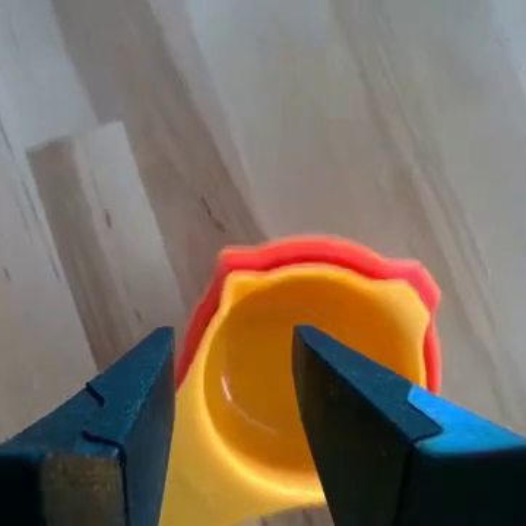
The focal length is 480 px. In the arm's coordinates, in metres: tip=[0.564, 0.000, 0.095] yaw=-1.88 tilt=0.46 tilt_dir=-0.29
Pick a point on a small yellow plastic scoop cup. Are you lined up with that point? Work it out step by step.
Small yellow plastic scoop cup: at (241, 477)
Where the gripper would land: (228, 336)
Offset right in the image ~ 0.003 m
Offset up in the image ~ -0.041 m
Image right, in the arm's axes = (cos(yaw), sin(yaw)) = (cos(-1.88), sin(-1.88)) = (-0.304, -0.953)
Image up, in the arm's axes = (-sin(yaw), cos(yaw)) = (0.953, -0.304)
Move = offset right * image right + offset up * image up = 0.003 * (-0.304, -0.953) + (-0.041) * (0.953, -0.304) = (-0.040, 0.010) m
Target = tip + move = (0.564, 0.000) + (-0.040, 0.010) = (0.524, 0.010) m
Distance to move = sqrt((-0.040)**2 + 0.010**2) = 0.041 m
Lined up (within 0.02 m)? 0.041 >= 0.02, so no
